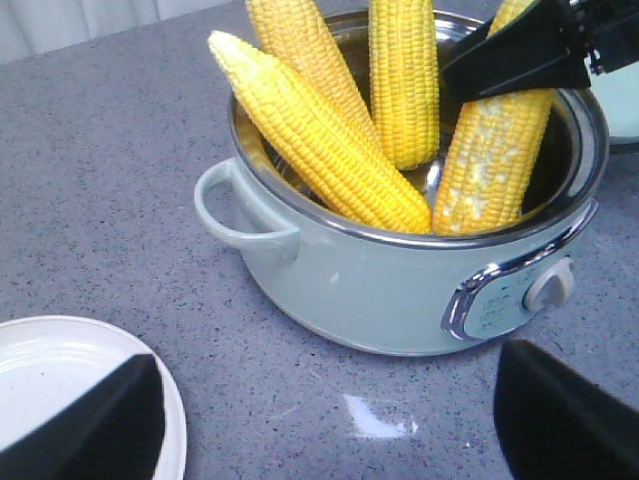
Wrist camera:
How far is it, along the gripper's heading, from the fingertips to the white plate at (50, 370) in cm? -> The axial distance from the jaws to the white plate at (50, 370) is 21 cm.
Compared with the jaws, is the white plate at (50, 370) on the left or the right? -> To grasp the white plate at (50, 370), the jaws have to slide left.
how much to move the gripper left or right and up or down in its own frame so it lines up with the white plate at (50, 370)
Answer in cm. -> Aligning the claw with the white plate at (50, 370) in gripper coordinates takes 18 cm left and 14 cm down.
